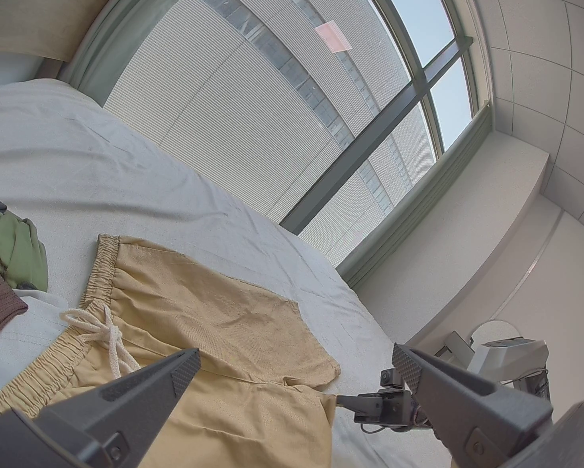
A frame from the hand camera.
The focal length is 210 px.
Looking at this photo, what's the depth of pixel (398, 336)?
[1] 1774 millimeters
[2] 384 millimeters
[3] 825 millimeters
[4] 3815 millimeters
1
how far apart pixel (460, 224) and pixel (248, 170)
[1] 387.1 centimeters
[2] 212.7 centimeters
2
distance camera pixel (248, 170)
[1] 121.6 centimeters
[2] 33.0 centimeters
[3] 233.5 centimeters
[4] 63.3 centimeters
1
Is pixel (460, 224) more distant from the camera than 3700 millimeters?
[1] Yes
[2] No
2
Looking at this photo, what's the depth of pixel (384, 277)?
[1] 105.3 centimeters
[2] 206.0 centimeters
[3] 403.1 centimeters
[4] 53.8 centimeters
2
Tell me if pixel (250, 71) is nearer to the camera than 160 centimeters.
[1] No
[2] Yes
2
